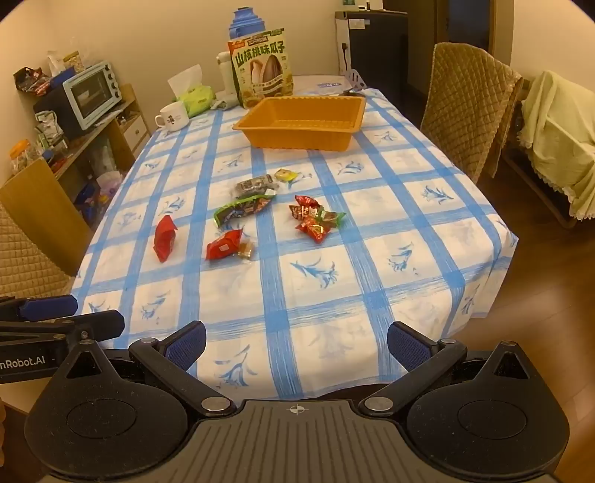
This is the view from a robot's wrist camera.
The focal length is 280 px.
Find the depth of the empty orange tray at x=297, y=139. In m, please. 0.545
Find the depth of the red packet at x=164, y=237. In m, please. 0.401
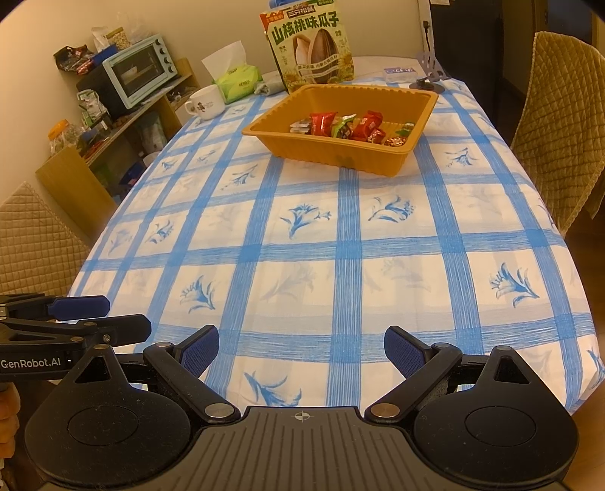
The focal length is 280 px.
Find the depth of point x=509, y=175. In m, please. 0.315
Find the depth of the snacks at x=348, y=126. In m, please. 0.436
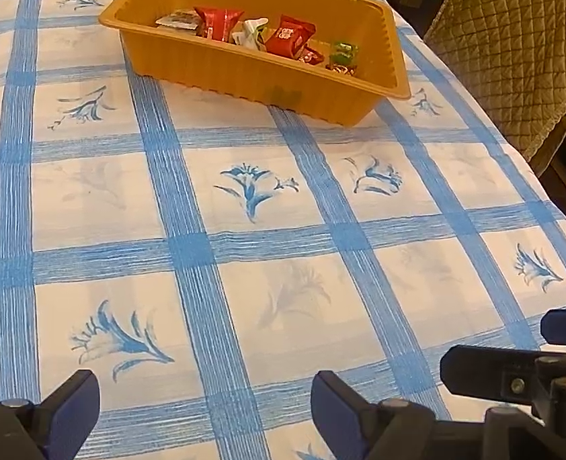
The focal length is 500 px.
Find the depth of point x=249, y=209. In m, please. 0.363
Find the depth of the orange plastic tray at x=218, y=64. In m, please. 0.412
